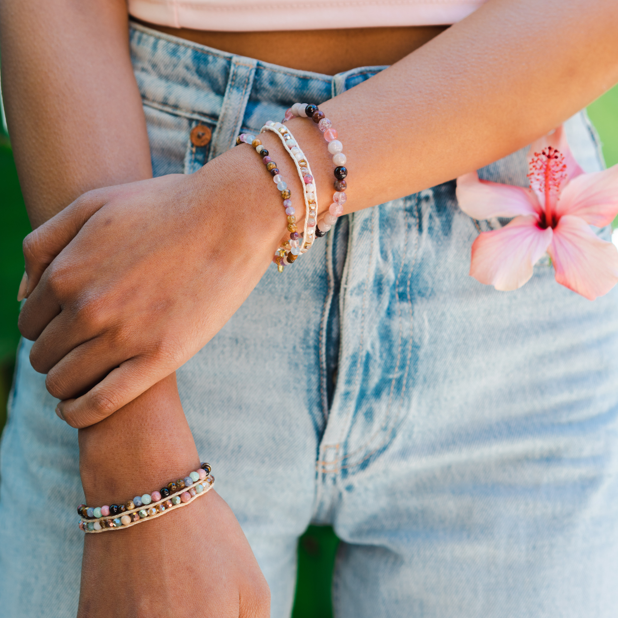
(1) What's the range from the camera to pixel (127, 343)? (Unit: centimetres)
Solution: 29.0 cm
(2) What's the range from the camera to the belt loop at (233, 105)? (Unit: centimetres)
Solution: 33.7 cm
(3) What's the range from the camera to the multicolor beaded bracelet at (287, 202)? (Unit: centimetres)
Solution: 29.6 cm
(4) What's the range from the camera to the pink beaded bracelet at (336, 160)? (Unit: centimetres)
Solution: 30.1 cm
(5) What's the range from the camera to the beaded bracelet at (303, 177)? (Unit: centimetres)
Solution: 29.8 cm
